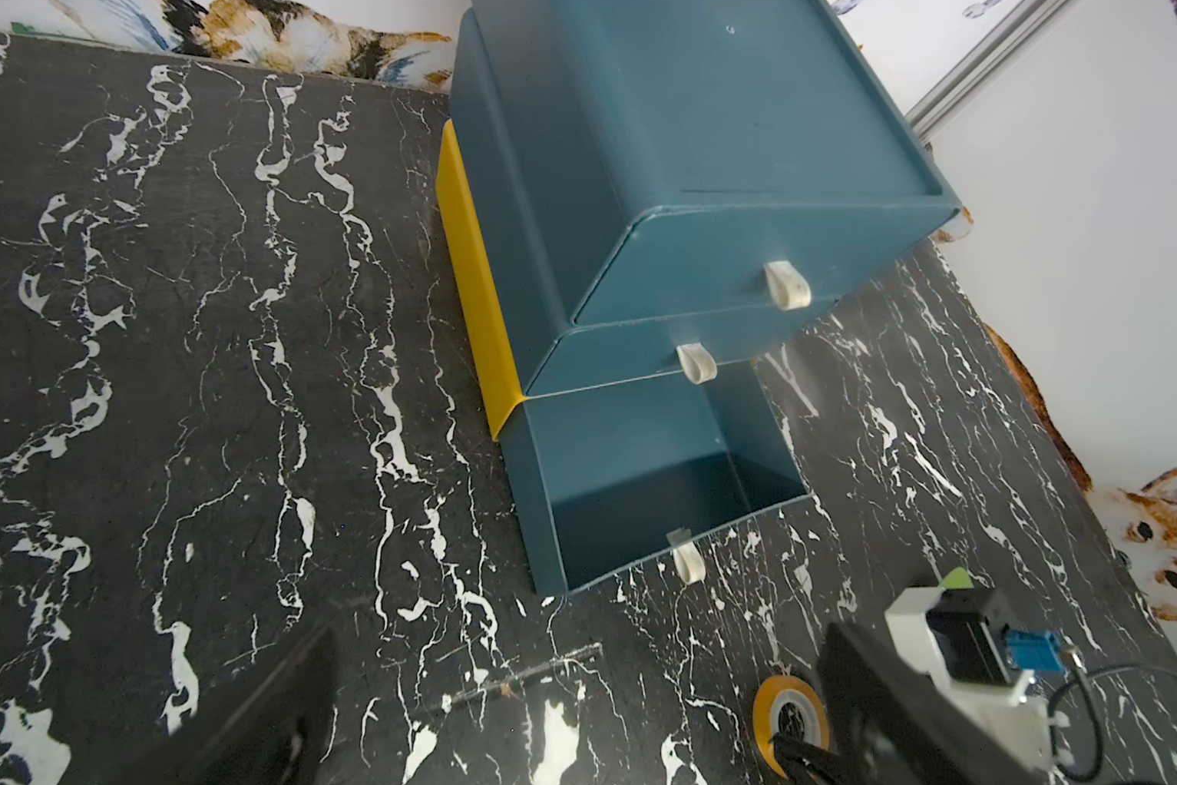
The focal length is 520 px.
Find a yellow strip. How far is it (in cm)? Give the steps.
Location: (454, 191)
Edges: (443, 136), (508, 417)
Span in the image = √((508 - 443)² + (417 - 136)²) = 288 px
True span ≈ 19.3 cm
Depth = focal length × true span / span in the image = 520 × 19.3 / 288 = 34.8 cm
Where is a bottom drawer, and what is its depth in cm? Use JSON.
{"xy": [637, 460], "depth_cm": 37.8}
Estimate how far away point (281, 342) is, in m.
0.33
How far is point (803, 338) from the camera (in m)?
0.51
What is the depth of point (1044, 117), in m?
0.62
